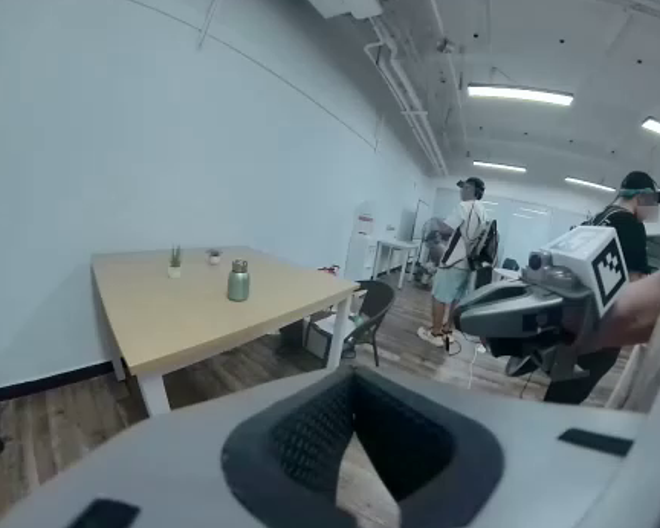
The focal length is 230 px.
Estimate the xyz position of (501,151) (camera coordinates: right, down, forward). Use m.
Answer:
(4.691, -3.063, 4.937)

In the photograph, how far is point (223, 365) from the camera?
1560mm

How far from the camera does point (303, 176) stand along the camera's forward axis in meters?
2.184

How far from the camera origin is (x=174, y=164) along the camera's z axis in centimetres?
122.0

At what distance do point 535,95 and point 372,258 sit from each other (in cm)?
305.7

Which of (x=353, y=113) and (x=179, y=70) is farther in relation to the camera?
(x=353, y=113)

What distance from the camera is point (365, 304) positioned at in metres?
1.747

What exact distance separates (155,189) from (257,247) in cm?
94.3

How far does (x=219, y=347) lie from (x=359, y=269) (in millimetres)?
2826

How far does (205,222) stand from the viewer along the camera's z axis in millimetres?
1508

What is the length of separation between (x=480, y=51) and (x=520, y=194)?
4410 millimetres

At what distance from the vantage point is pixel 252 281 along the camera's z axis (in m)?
1.022

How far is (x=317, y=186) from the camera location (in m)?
2.400

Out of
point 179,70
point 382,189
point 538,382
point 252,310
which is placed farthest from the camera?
point 382,189

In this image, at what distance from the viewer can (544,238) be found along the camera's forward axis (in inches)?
184.86

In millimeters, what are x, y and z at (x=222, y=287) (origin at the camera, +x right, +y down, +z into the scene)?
(-432, 98, 893)

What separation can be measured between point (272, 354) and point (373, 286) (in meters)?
0.976

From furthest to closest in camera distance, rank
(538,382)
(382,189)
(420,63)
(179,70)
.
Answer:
(382,189)
(420,63)
(538,382)
(179,70)

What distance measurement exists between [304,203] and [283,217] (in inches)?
12.74

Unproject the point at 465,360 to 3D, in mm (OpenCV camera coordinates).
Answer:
(1293, 965, 1952)

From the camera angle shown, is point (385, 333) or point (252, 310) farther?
point (385, 333)

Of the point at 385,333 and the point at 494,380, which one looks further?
the point at 385,333

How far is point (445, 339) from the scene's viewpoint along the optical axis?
220.1 cm
